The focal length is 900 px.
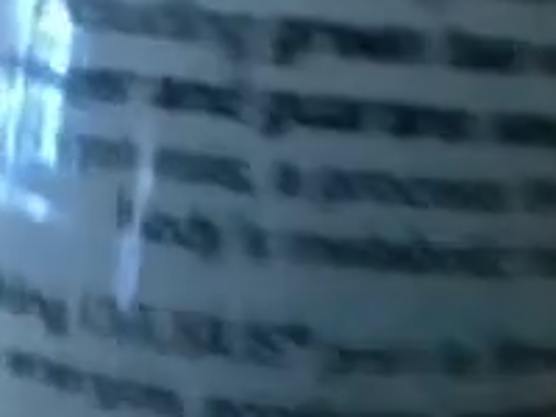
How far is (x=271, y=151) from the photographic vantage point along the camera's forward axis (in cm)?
5.2

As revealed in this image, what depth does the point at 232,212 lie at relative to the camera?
0.170ft

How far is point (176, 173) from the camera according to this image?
51 millimetres

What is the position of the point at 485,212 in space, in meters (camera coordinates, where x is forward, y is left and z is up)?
(0.055, -0.012, 0.000)

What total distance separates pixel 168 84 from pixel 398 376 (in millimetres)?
22

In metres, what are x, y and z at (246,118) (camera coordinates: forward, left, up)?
(0.051, 0.002, 0.005)

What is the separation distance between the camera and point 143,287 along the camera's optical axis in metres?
0.052

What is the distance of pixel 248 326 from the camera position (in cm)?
5.3

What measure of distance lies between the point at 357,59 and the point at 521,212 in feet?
0.044

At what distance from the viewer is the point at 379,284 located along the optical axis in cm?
5.4

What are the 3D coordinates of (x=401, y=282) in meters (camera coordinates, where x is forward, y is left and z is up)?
(0.054, -0.007, -0.004)

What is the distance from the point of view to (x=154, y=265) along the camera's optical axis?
0.171 ft

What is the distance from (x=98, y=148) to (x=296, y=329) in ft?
0.051

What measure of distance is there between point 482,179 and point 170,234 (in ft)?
0.059

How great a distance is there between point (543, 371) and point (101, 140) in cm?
3.1

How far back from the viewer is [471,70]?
53mm

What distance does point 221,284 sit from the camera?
0.052 metres

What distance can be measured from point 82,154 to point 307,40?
14 mm
